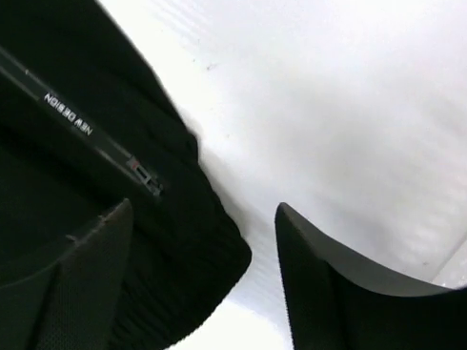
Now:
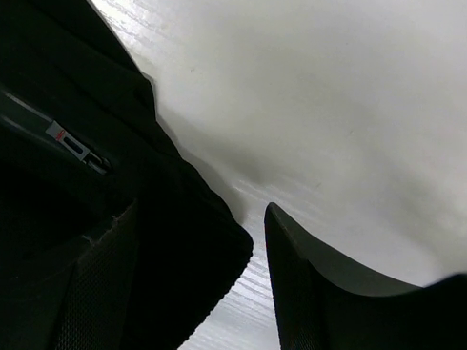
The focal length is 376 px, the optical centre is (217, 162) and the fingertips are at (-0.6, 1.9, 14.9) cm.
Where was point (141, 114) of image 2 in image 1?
[189, 157]
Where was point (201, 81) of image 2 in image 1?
[232, 143]
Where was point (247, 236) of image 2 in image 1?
[247, 249]
